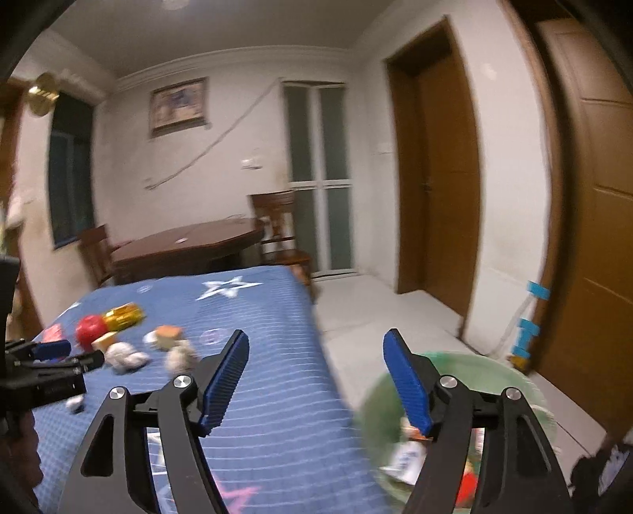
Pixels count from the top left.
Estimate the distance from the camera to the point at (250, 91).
1.75 meters
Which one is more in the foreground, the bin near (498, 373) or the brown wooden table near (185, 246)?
the bin
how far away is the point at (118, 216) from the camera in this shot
1.72 meters
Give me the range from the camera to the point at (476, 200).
1.07 meters
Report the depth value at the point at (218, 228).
1.46 meters
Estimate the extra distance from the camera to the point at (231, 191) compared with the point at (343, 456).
1.85 meters
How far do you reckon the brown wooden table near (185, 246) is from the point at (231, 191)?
1.15 meters
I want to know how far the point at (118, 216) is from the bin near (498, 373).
2.72 meters
